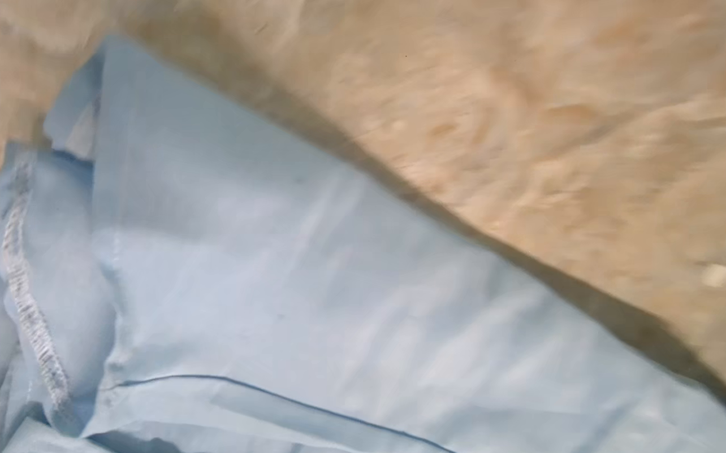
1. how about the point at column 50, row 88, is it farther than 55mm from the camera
yes
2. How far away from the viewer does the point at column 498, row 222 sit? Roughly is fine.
209mm
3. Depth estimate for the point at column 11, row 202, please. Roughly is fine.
120mm
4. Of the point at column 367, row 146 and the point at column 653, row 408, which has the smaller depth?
the point at column 367, row 146
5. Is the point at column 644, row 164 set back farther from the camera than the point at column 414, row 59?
yes
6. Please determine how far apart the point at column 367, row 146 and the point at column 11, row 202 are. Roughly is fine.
142mm
